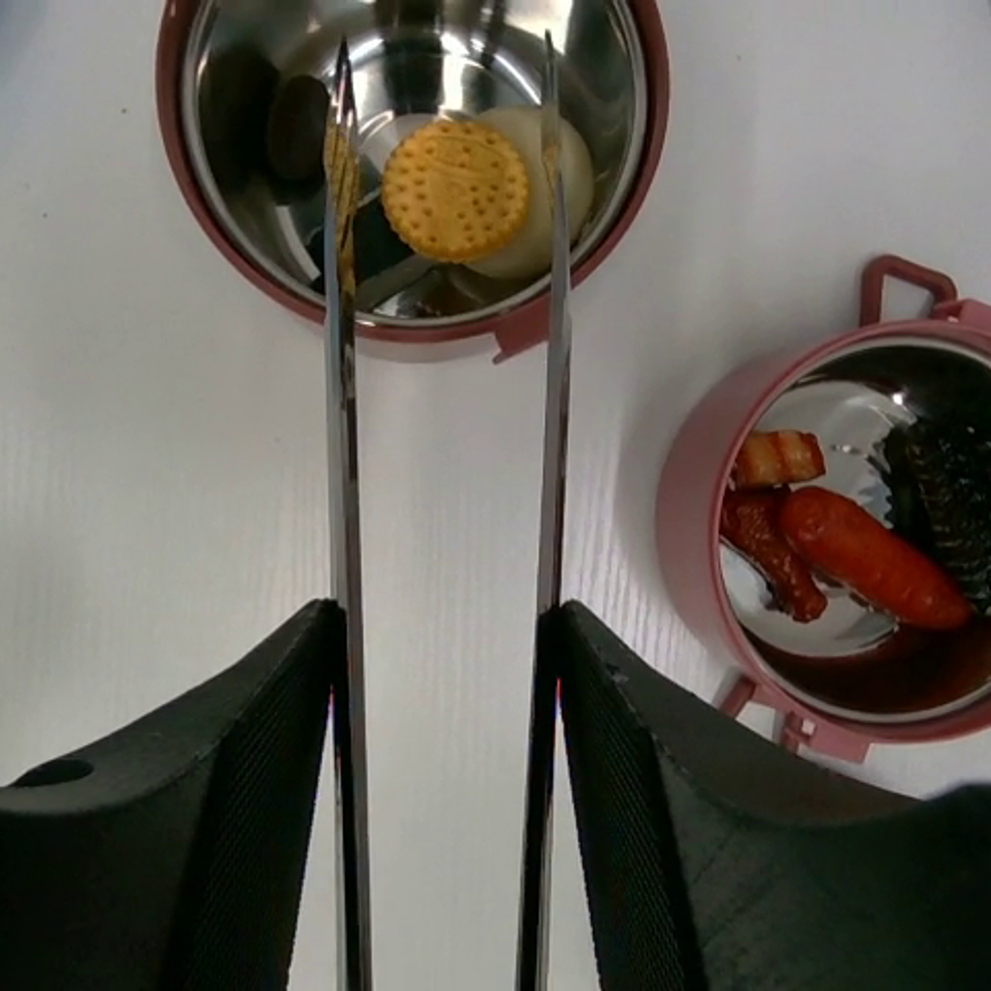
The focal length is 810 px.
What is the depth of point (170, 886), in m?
0.064
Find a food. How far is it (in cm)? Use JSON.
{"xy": [455, 190], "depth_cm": 26.1}
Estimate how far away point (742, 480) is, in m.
0.310
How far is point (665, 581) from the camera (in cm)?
32.8
